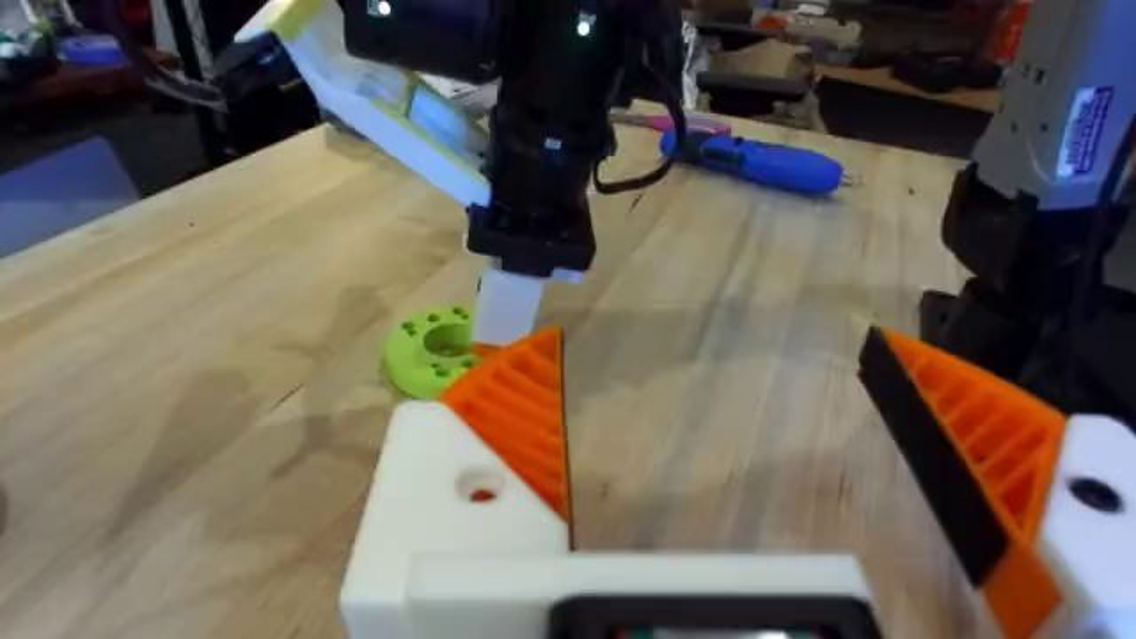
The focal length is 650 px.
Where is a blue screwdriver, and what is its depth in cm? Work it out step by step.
Pixel: (803, 171)
Edge pixels: (685, 143), (843, 181)
Apparent size = sqrt((843 - 685)^2 + (181 - 143)^2) = 163 px
Real size ≈ 17.9 cm
Distance from the camera = focal length * real size / apparent size = 650 * 17.9 / 163 = 71.4 cm
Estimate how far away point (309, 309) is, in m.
0.49
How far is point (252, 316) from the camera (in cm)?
48.4
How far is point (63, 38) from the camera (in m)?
1.36
